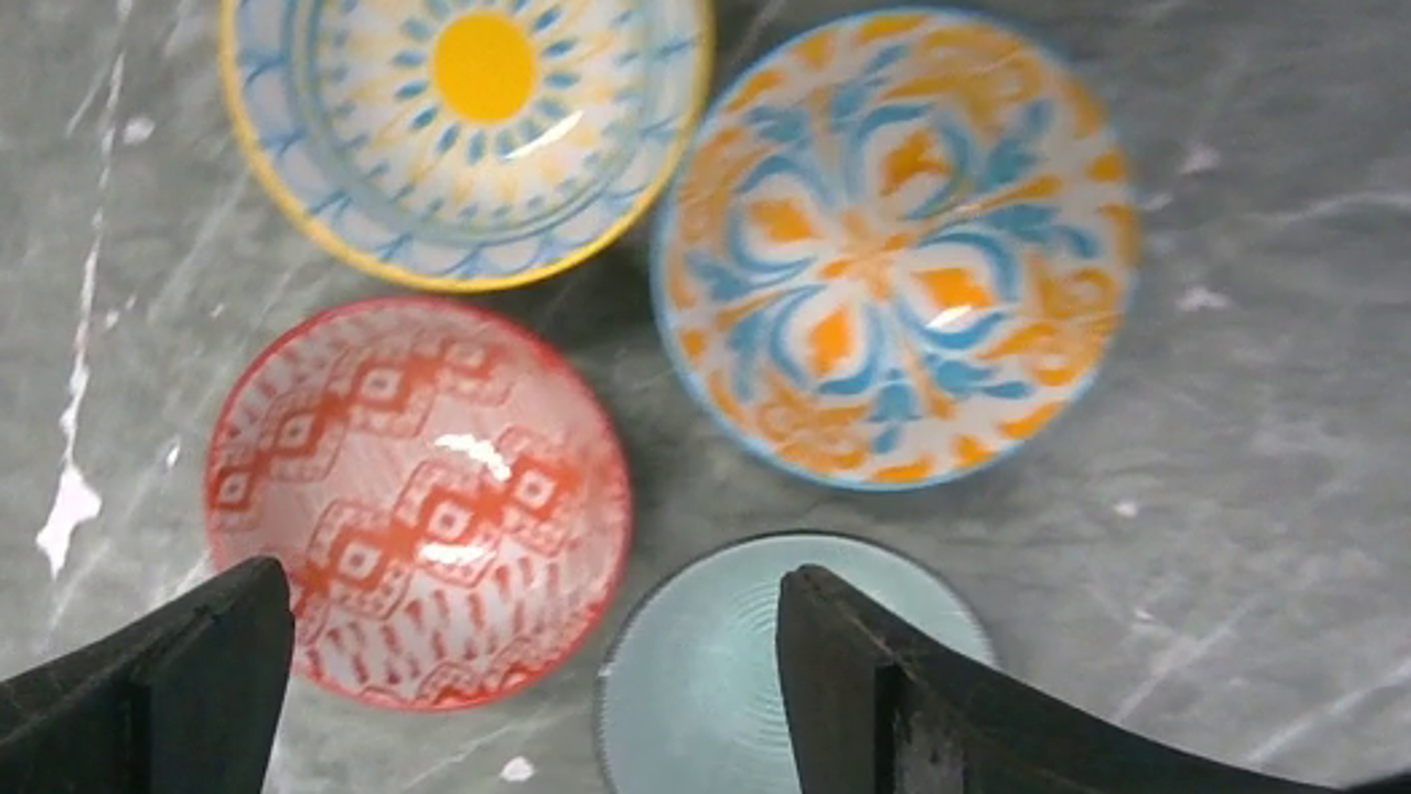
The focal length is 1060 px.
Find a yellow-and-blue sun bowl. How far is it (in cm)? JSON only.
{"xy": [465, 20], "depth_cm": 30.5}
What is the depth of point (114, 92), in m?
0.328
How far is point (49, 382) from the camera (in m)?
0.349
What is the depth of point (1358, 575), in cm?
33.3
